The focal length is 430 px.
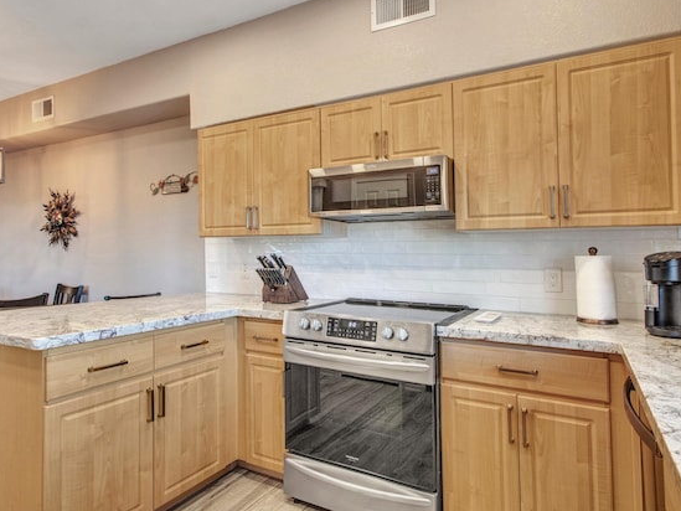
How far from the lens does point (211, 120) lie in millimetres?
2936

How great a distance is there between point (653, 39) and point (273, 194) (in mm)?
2025

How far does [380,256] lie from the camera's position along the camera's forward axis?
265 centimetres

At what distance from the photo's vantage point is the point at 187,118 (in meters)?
3.66

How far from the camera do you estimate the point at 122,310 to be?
7.54 ft

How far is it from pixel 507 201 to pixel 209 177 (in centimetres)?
196

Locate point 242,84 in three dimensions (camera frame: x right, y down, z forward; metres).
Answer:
(-0.64, -1.12, 2.82)

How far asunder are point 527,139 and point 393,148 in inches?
26.1

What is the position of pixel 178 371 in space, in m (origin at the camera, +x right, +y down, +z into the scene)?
(-0.79, 0.57, 2.12)

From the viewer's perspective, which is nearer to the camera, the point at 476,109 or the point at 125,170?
the point at 476,109

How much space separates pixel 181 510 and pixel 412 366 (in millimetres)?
1367

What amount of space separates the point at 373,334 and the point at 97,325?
3.88 feet

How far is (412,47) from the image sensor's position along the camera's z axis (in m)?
2.24

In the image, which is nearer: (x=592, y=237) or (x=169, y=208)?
(x=592, y=237)

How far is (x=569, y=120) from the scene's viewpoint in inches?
72.6

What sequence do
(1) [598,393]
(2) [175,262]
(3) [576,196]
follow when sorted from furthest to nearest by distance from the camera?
(2) [175,262], (3) [576,196], (1) [598,393]

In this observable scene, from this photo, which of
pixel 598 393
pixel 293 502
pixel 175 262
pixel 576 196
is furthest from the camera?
pixel 175 262

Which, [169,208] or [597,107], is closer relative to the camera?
[597,107]

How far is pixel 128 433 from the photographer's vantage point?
1883mm

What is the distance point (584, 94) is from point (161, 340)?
2.21 meters

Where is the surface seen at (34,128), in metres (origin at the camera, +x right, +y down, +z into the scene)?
(-2.78, -1.16, 3.96)

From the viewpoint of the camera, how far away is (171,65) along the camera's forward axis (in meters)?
3.13

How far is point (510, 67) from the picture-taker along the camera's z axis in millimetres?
1997
